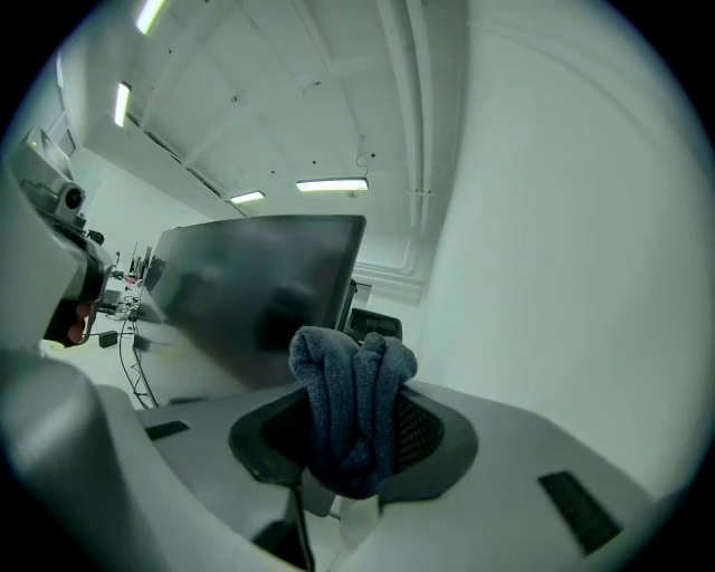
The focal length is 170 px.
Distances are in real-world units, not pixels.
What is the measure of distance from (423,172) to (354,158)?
1266 mm

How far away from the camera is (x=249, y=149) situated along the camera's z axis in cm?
225.1

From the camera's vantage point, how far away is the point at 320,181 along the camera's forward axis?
2196 millimetres

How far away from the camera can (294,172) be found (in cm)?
280.2

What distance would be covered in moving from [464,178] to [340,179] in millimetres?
1639

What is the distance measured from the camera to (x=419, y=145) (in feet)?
4.53

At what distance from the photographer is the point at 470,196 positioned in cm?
85.0

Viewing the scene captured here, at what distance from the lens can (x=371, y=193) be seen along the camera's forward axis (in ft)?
9.57

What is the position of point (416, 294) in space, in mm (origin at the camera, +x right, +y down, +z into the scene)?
(1101, 90, 3048)

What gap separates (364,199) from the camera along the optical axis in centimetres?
309.5

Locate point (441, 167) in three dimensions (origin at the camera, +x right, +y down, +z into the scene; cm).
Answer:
(116.2, -168.6, 187.4)

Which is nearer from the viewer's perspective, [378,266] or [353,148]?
[353,148]

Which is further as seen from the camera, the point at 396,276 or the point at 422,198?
the point at 396,276

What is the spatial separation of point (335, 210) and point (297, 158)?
1.41 m

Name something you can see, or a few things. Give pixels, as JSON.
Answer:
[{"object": "bunched blue-grey cloth", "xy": [349, 408]}, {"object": "monitor", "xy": [251, 284]}]

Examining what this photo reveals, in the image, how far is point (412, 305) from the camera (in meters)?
3.04

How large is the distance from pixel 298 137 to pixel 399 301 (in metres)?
3.28
